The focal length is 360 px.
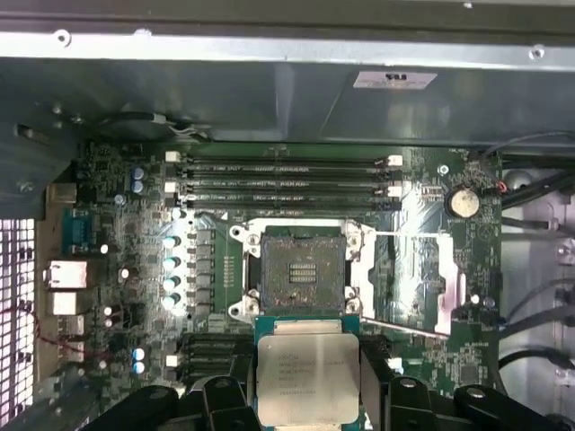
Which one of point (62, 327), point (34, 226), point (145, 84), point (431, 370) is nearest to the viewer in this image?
point (145, 84)

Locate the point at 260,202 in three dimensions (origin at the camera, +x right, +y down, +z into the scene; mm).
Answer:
(-18, -13, 251)

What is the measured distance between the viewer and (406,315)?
25.4 cm

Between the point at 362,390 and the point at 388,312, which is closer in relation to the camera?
the point at 362,390

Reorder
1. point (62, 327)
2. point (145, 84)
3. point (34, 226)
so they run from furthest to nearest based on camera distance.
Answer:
point (62, 327), point (34, 226), point (145, 84)

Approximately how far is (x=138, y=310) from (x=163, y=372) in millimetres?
47

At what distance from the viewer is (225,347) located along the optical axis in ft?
0.813

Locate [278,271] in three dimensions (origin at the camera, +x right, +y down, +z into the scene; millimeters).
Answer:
(-6, 36, 250)

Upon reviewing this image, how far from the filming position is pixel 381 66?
0.107 meters

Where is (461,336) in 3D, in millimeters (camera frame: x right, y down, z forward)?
(127, 84, 255)

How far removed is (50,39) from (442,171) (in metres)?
0.236

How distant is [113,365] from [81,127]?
163 millimetres

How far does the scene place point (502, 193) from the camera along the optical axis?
0.240 m

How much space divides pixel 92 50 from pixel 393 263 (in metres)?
0.217

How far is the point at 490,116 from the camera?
17.8 cm

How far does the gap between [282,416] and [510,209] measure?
0.232m

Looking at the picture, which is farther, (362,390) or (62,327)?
(62,327)

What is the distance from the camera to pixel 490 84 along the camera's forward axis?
0.413 ft

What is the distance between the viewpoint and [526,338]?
26.9 centimetres

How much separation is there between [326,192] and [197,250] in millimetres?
99

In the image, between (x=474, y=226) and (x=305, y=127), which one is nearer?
(x=305, y=127)

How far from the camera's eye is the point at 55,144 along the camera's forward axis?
18.6 centimetres

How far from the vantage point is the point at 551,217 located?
27.1 cm
